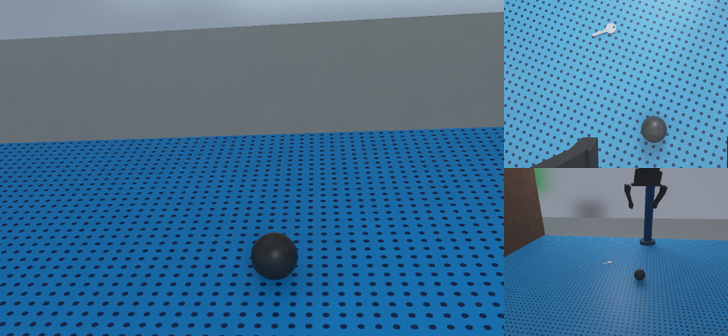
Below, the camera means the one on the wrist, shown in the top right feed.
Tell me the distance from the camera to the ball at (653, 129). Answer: 34.8 centimeters
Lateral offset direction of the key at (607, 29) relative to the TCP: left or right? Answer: left
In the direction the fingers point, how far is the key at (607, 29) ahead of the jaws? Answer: 30.2 centimeters
